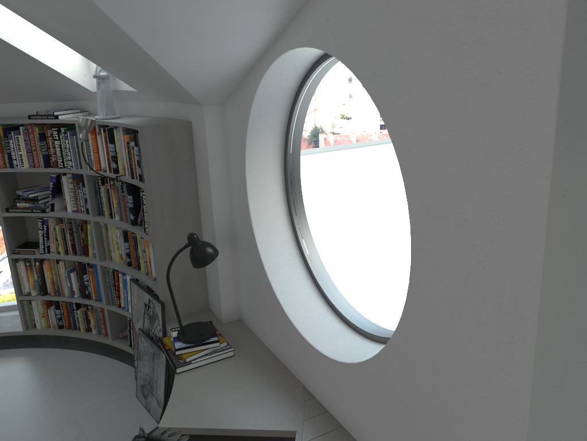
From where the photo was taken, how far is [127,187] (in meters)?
3.71

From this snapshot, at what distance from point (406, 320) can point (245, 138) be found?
1.51m

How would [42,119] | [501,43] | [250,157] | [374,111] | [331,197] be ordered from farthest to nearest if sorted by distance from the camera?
[374,111] → [331,197] → [42,119] → [250,157] → [501,43]

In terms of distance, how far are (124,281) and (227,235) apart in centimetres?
120

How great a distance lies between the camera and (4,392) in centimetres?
401

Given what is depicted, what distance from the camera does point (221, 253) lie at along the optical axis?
3377 mm

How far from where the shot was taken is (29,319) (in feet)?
15.1

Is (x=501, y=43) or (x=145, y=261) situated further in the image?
(x=145, y=261)

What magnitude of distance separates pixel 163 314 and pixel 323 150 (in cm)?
1712

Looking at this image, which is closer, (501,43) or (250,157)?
(501,43)

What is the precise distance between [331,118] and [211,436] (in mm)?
27529

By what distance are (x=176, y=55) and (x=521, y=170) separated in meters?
1.61

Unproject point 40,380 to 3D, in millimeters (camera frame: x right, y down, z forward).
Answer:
(-2064, 1426, 4144)

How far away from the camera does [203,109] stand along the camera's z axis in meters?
3.11

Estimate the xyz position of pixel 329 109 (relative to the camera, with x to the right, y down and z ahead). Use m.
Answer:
(2.09, -5.45, 29.14)

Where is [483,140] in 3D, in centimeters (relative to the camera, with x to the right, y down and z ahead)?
(53, -18, 143)

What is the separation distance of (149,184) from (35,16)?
114cm

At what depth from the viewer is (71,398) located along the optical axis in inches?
153

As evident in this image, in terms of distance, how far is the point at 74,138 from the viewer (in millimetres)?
3953

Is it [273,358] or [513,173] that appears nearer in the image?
[513,173]

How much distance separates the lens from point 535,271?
135cm

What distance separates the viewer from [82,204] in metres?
4.14

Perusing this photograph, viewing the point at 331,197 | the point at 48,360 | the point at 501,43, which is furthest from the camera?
the point at 331,197
